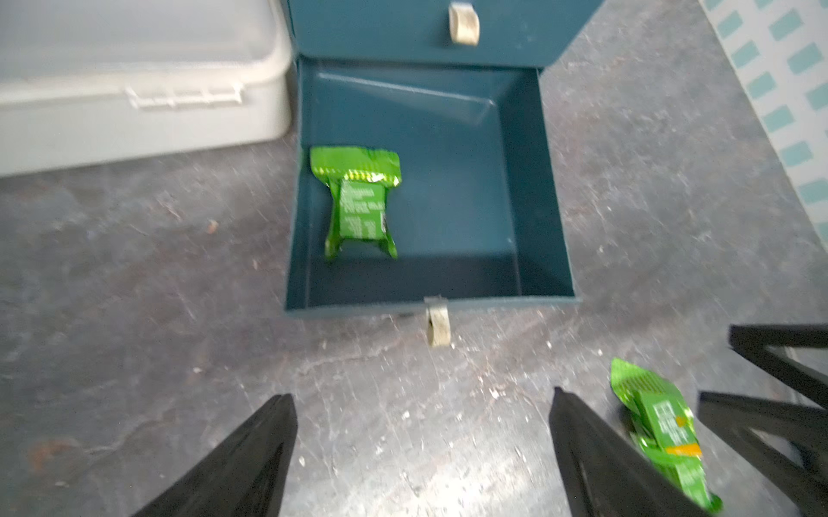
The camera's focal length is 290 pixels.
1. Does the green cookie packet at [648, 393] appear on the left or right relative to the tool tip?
Right, that's it.
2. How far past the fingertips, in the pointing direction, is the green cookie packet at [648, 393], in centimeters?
Still 10.2cm.
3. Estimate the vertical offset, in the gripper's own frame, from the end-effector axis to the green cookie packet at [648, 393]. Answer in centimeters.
You'd move 12.0cm down.
